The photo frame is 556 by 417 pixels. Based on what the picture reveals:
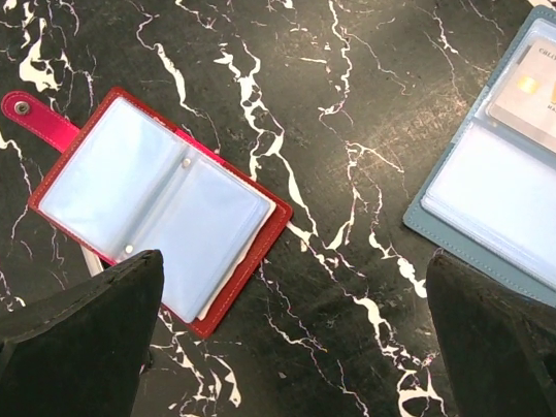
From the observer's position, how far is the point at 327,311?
28.3cm

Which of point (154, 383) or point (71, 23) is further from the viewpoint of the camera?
point (71, 23)

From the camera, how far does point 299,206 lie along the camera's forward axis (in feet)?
0.958

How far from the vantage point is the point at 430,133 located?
27.7 centimetres

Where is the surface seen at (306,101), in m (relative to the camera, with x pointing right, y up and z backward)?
(0.020, 0.071, -0.296)

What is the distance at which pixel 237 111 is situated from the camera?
30.6 centimetres

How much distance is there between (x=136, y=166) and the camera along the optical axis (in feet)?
1.009

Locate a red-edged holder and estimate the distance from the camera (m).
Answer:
[155,210], 0.305 m

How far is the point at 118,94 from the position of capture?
0.321 metres

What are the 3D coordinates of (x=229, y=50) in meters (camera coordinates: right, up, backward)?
(-0.033, 0.110, -0.311)

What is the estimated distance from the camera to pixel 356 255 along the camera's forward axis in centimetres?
28.2

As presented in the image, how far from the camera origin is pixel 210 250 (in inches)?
11.49

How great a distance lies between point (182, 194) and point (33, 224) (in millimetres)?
121

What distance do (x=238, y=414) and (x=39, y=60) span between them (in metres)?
0.295

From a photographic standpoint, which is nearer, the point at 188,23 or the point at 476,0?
the point at 476,0

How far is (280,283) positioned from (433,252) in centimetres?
9.9

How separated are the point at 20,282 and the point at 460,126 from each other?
0.325 metres

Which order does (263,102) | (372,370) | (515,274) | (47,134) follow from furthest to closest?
1. (47,134)
2. (263,102)
3. (372,370)
4. (515,274)
